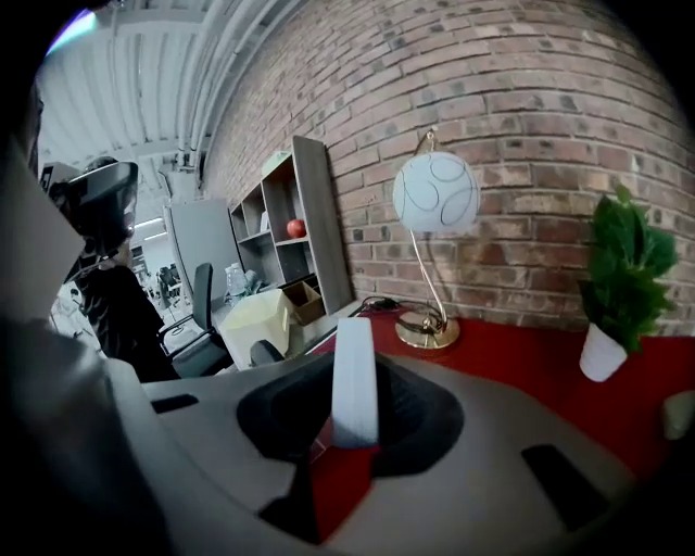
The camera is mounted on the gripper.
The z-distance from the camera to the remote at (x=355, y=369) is 71 mm.
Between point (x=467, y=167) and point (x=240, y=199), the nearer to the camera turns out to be point (x=467, y=167).
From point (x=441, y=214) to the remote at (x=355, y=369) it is 198 mm.
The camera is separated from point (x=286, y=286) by 618 mm.
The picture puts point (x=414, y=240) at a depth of 367 mm.
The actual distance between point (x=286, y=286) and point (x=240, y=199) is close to 1087 mm.
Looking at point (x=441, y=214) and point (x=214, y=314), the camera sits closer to point (x=441, y=214).
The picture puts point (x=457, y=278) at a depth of 391 mm.
